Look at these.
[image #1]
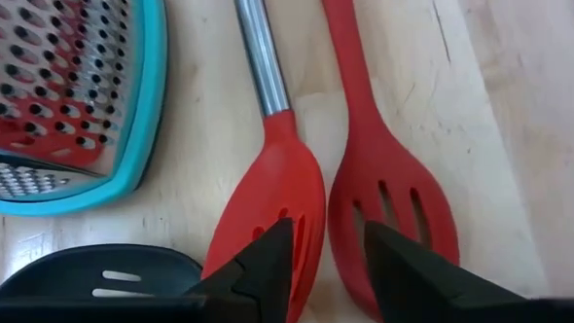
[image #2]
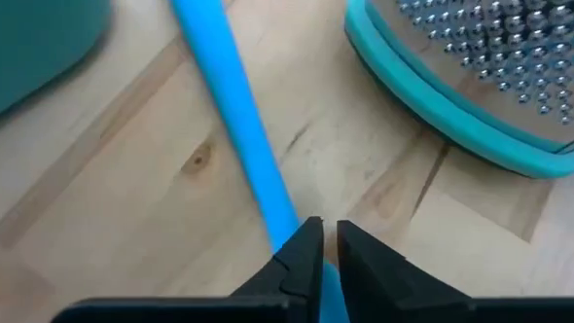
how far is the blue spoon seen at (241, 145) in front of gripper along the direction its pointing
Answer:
Approximately 3 centimeters.
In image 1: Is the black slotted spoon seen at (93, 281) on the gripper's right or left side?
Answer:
Left.
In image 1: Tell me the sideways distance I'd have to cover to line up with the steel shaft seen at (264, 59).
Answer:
Left by 3 centimeters.
